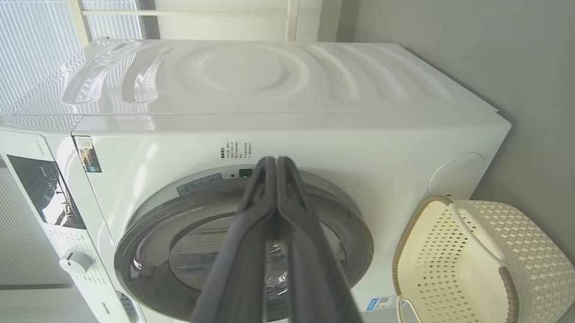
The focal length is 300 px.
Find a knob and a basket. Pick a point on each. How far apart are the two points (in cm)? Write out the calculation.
Knob: pixel (75, 262), depth: about 59.9 cm
Basket: pixel (485, 275), depth: about 57.6 cm
Difference across the image: about 83.5 cm
Depth difference = 59.9 - 57.6 = 2.3 cm
Straight-line distance = sqrt(difference across the image^2 + depth difference^2) = sqrt(83.5^2 + 2.3^2) = 83.5 cm
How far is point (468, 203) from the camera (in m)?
0.478
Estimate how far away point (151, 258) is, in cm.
54.1
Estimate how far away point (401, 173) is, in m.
0.519
